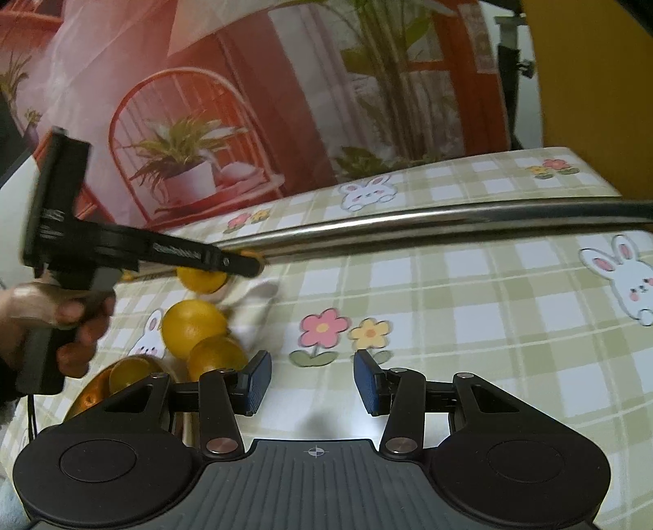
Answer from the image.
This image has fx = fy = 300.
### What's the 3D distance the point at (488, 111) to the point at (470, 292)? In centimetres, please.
Around 46.5 cm.

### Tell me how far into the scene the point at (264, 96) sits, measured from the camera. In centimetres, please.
The point at (264, 96) sits about 50.4 cm away.

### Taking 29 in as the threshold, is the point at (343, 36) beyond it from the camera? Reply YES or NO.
NO

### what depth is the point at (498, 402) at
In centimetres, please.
That's 7.2 cm.

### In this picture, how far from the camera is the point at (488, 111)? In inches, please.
That's 17.4 in.

